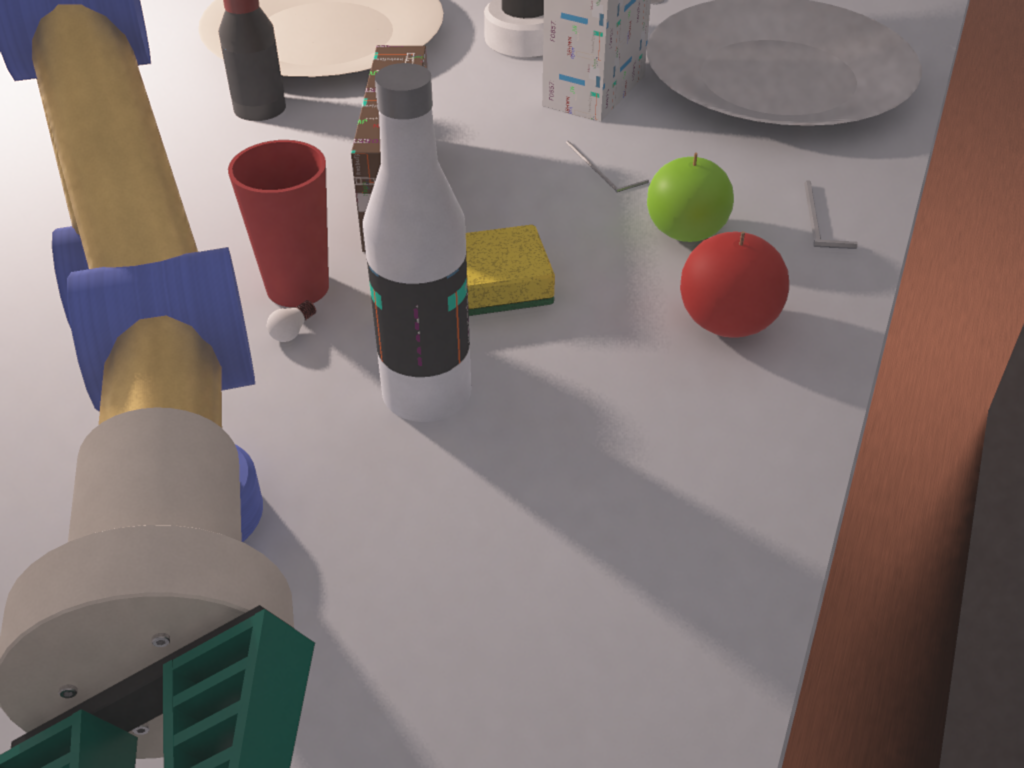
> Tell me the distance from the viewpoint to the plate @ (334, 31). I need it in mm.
1129 millimetres.
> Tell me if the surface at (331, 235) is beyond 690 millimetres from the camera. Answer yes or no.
Yes.
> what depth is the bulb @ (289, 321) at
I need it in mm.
777 millimetres.
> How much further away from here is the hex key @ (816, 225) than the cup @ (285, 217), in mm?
127 millimetres.
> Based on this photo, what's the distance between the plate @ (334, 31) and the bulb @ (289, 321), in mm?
470 millimetres.
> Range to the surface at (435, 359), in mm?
698 millimetres.
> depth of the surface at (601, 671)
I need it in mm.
598 millimetres.
